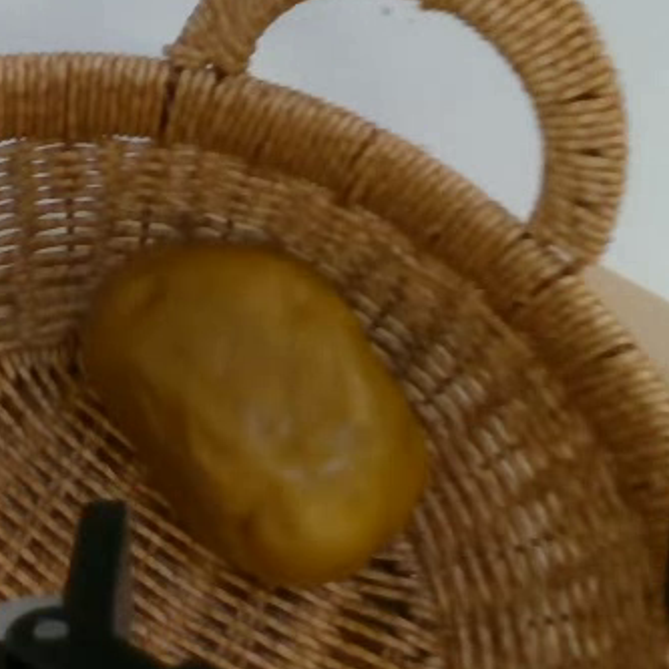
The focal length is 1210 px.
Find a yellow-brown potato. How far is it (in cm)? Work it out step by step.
Pixel: (258, 408)
Endpoints: (149, 253), (371, 556)
Apparent span = sqrt((371 - 149)**2 + (556 - 253)**2) = 376 px
Real span ~ 8.8 cm
Distance from the camera = focal length * real span / apparent span = 1210 * 8.8 / 376 = 28.3 cm
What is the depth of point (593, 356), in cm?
26.6
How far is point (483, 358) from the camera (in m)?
0.295
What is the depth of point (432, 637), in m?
0.296
